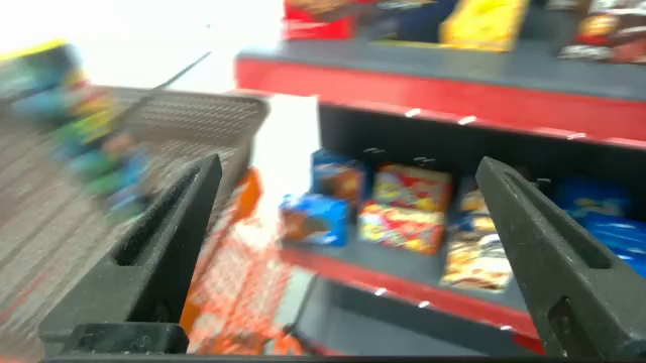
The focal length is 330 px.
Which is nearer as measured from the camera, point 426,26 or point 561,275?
point 561,275

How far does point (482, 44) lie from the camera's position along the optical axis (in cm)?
39.8

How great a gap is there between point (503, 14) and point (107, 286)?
45.5cm

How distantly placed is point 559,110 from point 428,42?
173 millimetres

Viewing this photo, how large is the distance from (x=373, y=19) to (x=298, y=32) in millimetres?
105

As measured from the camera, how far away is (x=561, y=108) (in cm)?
33.1

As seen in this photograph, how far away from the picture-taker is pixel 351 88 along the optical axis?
1.293ft

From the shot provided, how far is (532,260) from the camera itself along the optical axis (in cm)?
9.0

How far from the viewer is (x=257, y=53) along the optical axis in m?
0.42

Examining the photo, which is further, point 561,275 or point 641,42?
point 641,42

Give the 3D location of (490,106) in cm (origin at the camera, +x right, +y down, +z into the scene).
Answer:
(18.2, -8.7, 35.2)

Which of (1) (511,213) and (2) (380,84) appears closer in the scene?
(1) (511,213)

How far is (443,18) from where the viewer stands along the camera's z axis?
0.40m

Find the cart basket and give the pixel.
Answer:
(192, 111)

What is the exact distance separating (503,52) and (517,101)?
9.0 centimetres

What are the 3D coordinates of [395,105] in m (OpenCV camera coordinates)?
(0.086, -0.095, 0.383)

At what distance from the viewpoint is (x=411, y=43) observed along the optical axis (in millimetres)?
419

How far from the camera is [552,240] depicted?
0.08m
